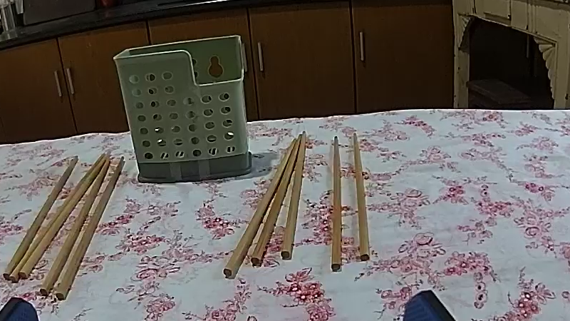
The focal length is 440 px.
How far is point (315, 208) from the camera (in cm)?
39.7
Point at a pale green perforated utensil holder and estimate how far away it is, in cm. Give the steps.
Position in the image: (188, 118)
Edge pixels: (126, 119), (245, 104)
Size in the image = √((245 - 126)² + (119 - 104)²) = 120 px
Real size ≈ 12.9 cm
Distance from the camera = focal length · real size / size in the image = 440 · 12.9 / 120 = 47.3 cm
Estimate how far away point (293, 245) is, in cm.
35.0
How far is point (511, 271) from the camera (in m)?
0.27
